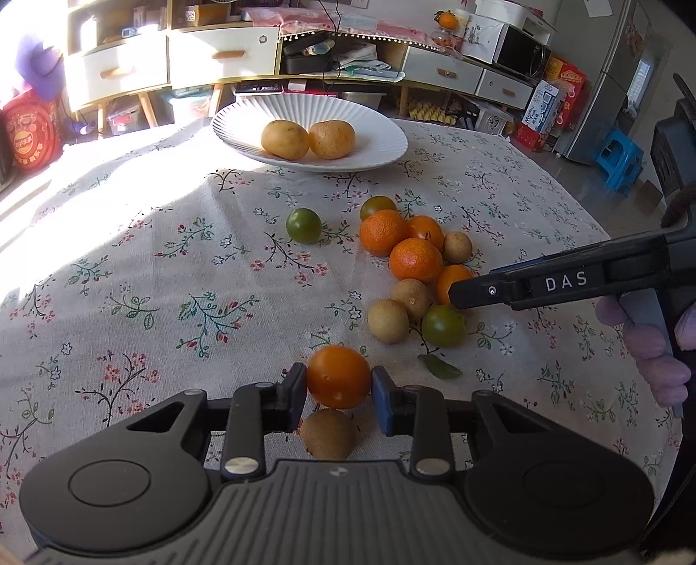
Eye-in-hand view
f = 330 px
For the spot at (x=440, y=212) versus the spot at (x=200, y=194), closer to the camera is the spot at (x=200, y=194).
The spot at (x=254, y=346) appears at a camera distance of 18 cm.
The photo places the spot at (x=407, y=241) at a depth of 22 cm.
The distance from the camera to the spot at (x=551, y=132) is 150 cm.
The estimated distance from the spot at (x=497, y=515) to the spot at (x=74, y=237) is 31 cm.
